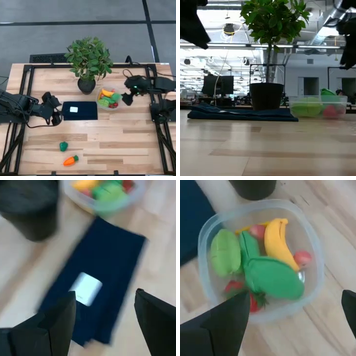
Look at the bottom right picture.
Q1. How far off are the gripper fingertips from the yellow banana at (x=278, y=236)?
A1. 0.153m

